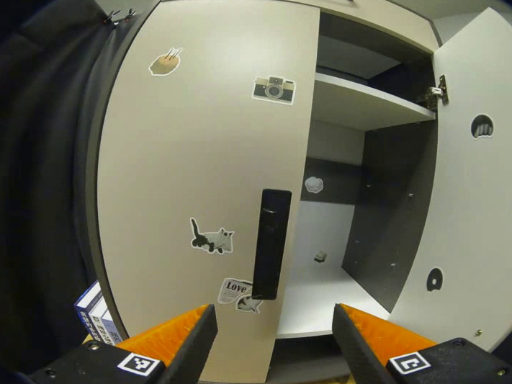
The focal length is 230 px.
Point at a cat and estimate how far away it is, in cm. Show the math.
Location: (214, 241)
Opposite edges: (193, 232), (232, 245)
Span in the image = √((232 - 193)² + (245 - 232)²) = 41 px
Actual span ≈ 4.7 cm
Distance = focal length · actual span / span in the image = 230 · 4.7 / 41 = 26.4 cm
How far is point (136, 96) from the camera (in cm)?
19.9
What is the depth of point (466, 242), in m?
0.236
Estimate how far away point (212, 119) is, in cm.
22.2
